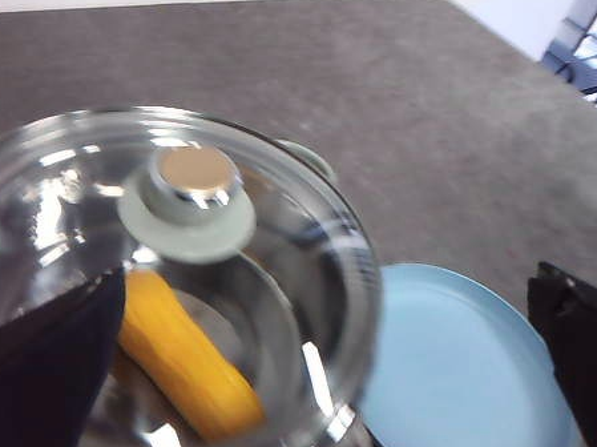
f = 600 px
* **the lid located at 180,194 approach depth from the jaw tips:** 158 millimeters
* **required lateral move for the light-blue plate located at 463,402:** right
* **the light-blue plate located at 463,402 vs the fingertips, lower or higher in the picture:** lower
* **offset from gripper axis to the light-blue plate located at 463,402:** 104 millimeters right; 270 millimeters down
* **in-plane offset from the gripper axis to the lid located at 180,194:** 74 millimeters left; 47 millimeters down
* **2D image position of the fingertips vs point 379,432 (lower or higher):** higher
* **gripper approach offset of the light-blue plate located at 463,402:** 264 millimeters
